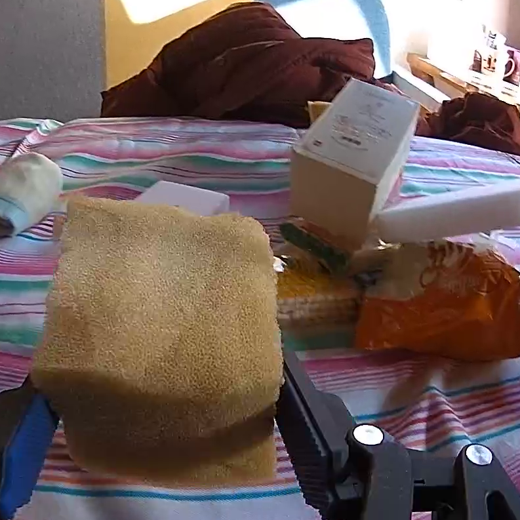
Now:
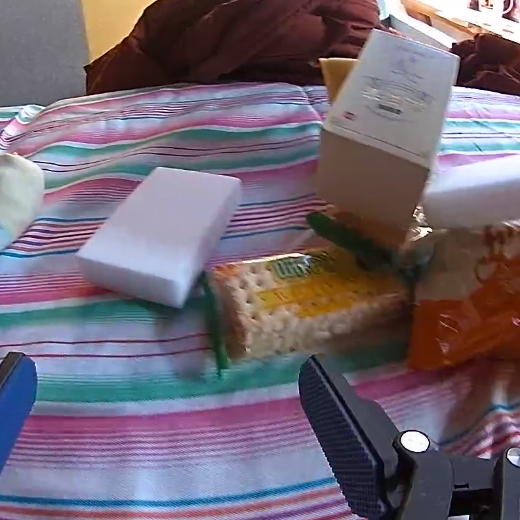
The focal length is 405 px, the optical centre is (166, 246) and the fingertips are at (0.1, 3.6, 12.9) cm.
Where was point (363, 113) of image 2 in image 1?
[329, 142]
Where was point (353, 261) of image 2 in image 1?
[317, 266]
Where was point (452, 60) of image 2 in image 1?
[413, 106]
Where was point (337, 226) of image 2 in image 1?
[307, 237]
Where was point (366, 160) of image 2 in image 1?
[327, 179]
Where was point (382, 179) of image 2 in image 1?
[340, 195]
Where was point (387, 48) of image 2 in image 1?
[359, 93]
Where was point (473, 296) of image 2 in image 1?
[416, 298]
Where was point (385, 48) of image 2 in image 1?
[357, 94]
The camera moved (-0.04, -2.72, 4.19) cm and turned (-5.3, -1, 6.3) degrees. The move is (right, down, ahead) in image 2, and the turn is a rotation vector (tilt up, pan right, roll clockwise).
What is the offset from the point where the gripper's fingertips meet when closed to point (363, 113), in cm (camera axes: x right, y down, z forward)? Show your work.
Match in image 1: (329, 142)
Lens distortion: too large to triangulate
Depth by eye: about 15.2 cm
Right of the camera: about 8.4 cm
Down from the camera: about -5.7 cm
Offset = (right, down, depth) - fingertips = (8.4, -5.7, 15.2) - (0.1, 3.6, 12.9) = (8.3, -9.3, 2.3) cm
Is that point where the fingertips would close? no
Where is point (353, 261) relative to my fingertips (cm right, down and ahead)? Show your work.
Match in image 1: (317, 266)
Lens distortion: significant, but it mostly cancels in the depth
Corrected for the turn = (317, 266) rotated by (5.3, 1, -6.3) degrees = (325, 211)
Disparity in y = 211 - 261 = -50 px
Pixels from centre = 211 - 246 = -35 px
Depth = (focal length * move down - pixels from centre * move ahead) / disparity = (405 * (-2.72) - (-35) * 4.19) / (-50) = (-1101.6 - (-146.65)) / (-50) = -954.95 / (-50) = 19.1 cm
Right of the camera: about 9.5 cm
Down from the camera: about 0.8 cm
Offset = (right, down, depth) - fingertips = (9.5, 0.8, 19.1) - (0.1, 3.6, 12.9) = (9.4, -2.8, 6.2) cm
Is that point where the fingertips would close? no
